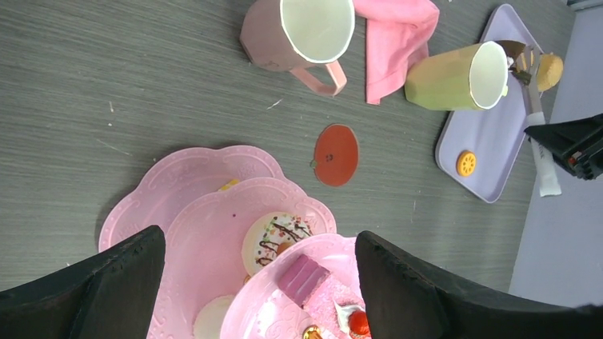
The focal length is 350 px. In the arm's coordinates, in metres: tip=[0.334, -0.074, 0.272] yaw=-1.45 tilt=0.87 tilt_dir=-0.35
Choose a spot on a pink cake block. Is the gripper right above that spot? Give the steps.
Pink cake block: at (305, 276)
Where the gripper would land: (150, 185)
Error right in the image ~ 0.048 m
Error up in the image ~ -0.036 m
Image right, in the arm's axes = (cos(yaw), sin(yaw)) = (cos(-1.45), sin(-1.45)) = (0.121, -0.993)
Image up, in the arm's axes = (-sin(yaw), cos(yaw)) = (0.993, 0.121)
Move = error right * image right + error up * image up = 0.048 * (0.121, -0.993) + (-0.036) * (0.993, 0.121) = (-0.030, -0.052) m
Goal = tip + move = (0.334, -0.074) + (-0.030, -0.052) = (0.304, -0.126) m
Length of the move = sqrt((-0.030)**2 + (-0.052)**2) = 0.060 m
Lined up (within 0.02 m)? 0.060 >= 0.02, so no
